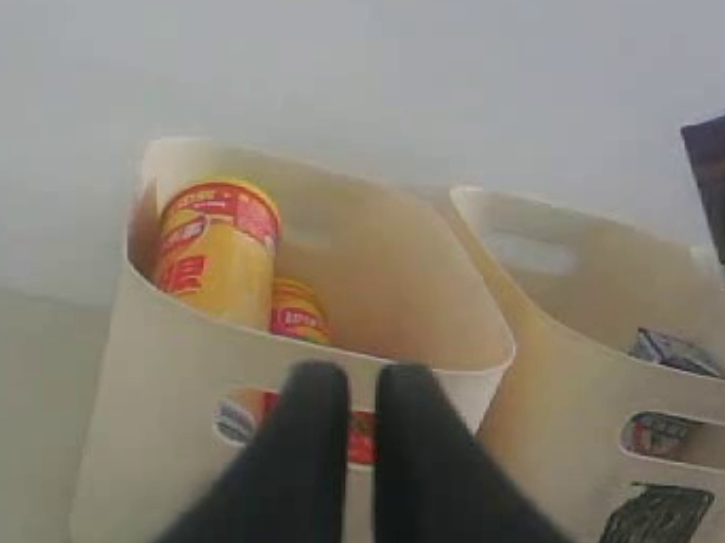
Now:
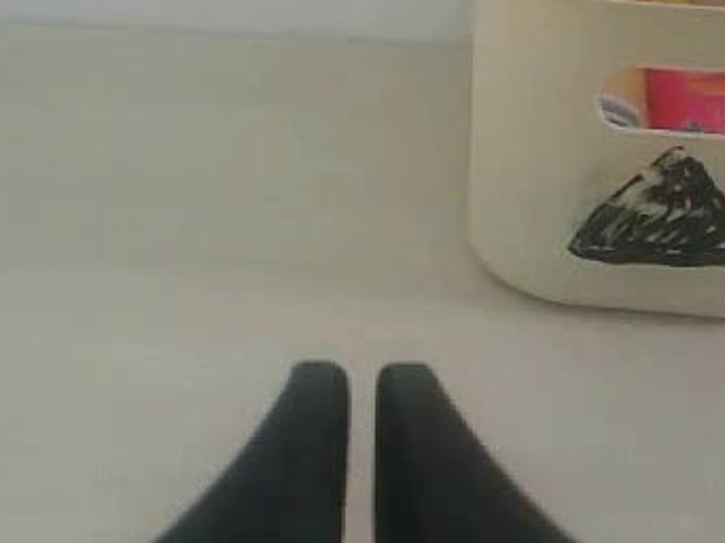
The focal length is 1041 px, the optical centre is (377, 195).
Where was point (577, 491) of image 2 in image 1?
out of view
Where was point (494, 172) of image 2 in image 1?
[107, 467]
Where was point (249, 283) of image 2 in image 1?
out of view
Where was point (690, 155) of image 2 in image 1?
hidden
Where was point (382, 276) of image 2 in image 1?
out of view
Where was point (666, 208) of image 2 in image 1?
hidden
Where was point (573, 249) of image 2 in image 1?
out of view
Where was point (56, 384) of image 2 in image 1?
out of view
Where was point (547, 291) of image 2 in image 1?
out of view
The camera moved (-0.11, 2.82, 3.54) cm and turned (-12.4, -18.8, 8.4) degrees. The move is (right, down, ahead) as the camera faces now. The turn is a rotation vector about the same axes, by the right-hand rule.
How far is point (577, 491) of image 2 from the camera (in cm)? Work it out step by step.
Same point in image 1: out of view, so can't triangulate
Depth by eye ≈ 36.0 cm
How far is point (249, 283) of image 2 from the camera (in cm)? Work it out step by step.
Same point in image 1: out of view, so can't triangulate
Depth by eye ≈ 45.9 cm
